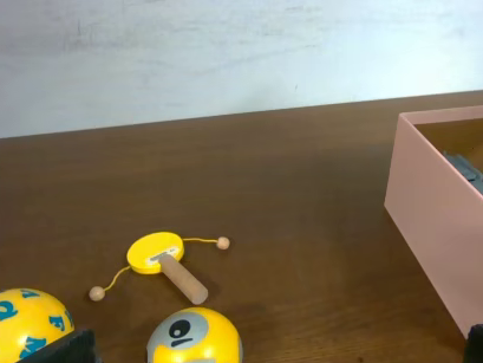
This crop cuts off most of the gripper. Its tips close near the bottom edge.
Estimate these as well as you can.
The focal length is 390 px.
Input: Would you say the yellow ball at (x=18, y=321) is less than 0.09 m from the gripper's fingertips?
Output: no
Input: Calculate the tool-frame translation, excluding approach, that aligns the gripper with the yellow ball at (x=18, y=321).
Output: 0.157 m left, then 0.084 m down
